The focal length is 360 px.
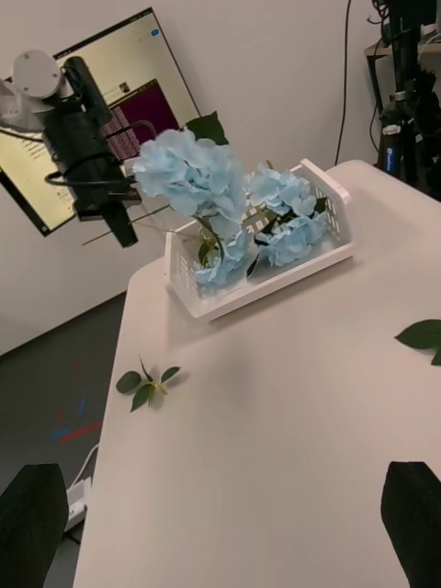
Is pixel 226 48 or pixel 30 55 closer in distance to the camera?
pixel 30 55

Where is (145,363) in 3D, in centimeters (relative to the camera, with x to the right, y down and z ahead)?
(-13.9, 13.5, 71.6)

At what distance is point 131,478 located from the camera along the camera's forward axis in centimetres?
52.5

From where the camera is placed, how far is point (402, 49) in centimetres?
72.5

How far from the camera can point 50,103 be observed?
0.51 m

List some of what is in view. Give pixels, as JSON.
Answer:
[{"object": "monitor", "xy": [110, 119]}]

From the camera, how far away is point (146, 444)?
560mm

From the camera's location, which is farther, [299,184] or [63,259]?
[63,259]

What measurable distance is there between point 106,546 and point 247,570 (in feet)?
0.67

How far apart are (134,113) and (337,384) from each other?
6.173 ft

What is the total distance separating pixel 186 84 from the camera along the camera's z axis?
198.1cm

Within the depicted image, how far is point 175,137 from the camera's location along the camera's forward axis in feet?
1.07

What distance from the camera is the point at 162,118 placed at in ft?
6.46

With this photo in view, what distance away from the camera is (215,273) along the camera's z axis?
2.555 ft

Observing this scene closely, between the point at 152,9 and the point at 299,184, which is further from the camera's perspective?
the point at 152,9

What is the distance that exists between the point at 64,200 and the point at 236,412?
1640mm

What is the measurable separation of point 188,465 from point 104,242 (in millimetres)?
2102

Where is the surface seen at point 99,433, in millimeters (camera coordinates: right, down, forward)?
(-571, 679, 1767)
